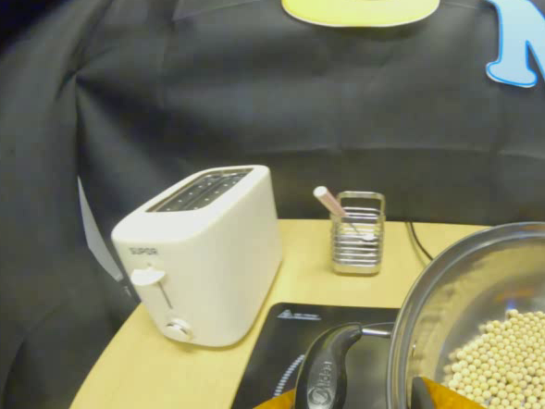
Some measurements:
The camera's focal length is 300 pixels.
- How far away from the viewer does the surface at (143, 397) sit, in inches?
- Looks like 9.7 in.
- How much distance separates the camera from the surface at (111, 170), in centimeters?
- Around 64.4 cm.
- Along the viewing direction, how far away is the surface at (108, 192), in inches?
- Somewhere near 26.4 in.
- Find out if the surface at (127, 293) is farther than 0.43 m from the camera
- Yes
